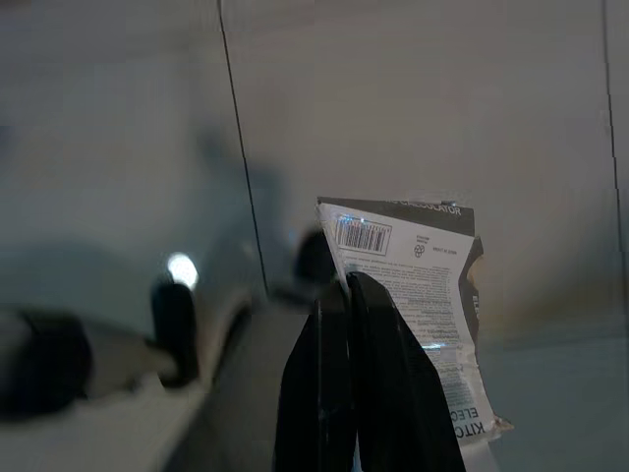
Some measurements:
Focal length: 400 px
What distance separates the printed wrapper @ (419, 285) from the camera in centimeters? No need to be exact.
14cm
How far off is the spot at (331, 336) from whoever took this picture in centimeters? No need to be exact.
8cm
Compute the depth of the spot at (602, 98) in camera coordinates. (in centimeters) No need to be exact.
68cm
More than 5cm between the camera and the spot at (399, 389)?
yep
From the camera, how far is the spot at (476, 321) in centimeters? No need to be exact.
15cm
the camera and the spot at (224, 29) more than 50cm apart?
yep
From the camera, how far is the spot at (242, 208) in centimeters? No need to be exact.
71cm
